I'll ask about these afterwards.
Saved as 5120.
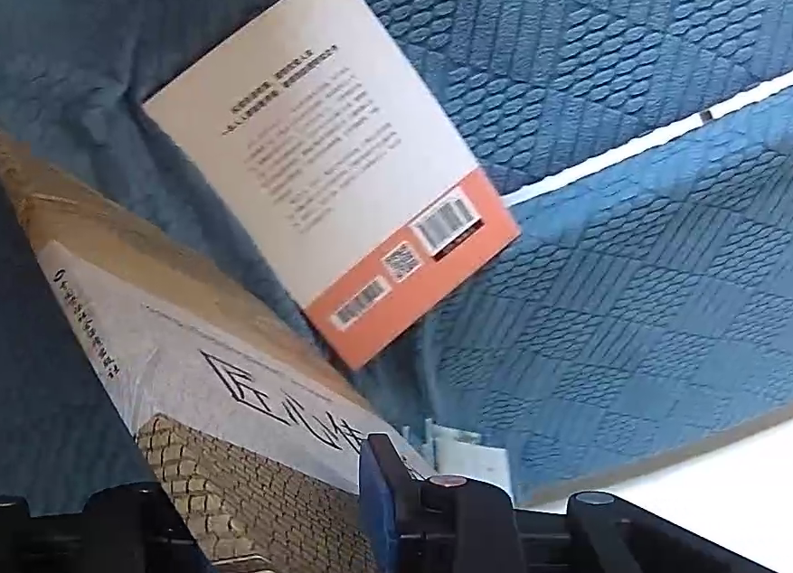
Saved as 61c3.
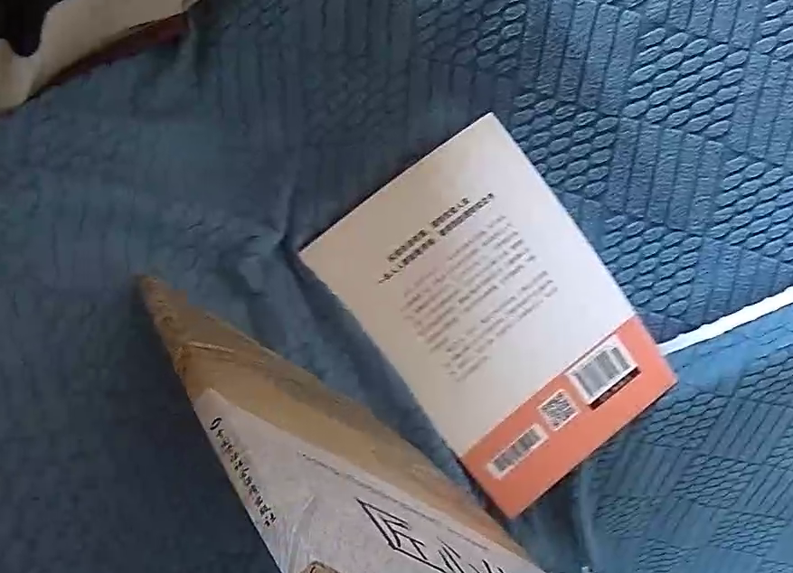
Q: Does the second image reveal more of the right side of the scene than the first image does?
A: no
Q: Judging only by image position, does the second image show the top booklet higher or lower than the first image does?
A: lower
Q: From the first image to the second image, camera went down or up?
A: up
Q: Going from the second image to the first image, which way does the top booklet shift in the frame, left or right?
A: left
